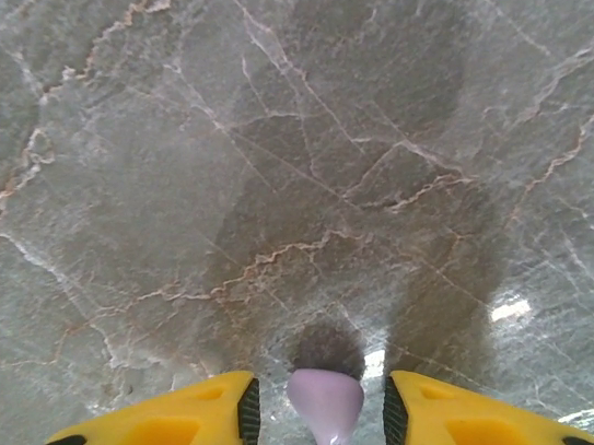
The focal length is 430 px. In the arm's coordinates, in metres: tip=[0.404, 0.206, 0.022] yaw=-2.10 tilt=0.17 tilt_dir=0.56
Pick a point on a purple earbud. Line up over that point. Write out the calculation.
Purple earbud: at (327, 397)
Spot straight below the gripper: (322, 390)
Offset right in the image ~ 0.003 m
Offset up in the image ~ 0.005 m
Image right, in the arm's axes = (cos(yaw), sin(yaw)) = (cos(-2.10), sin(-2.10)) = (-0.505, -0.863)
Image up, in the arm's axes = (-sin(yaw), cos(yaw)) = (0.863, -0.505)
Move = offset right * image right + offset up * image up = 0.003 * (-0.505, -0.863) + 0.005 * (0.863, -0.505) = (0.003, -0.005) m
Target = tip + move = (0.404, 0.206) + (0.003, -0.005) = (0.407, 0.201) m
Length of the move = sqrt(0.003**2 + (-0.005)**2) = 0.006 m
Already lined up (within 0.02 m)? 0.006 < 0.02, so yes
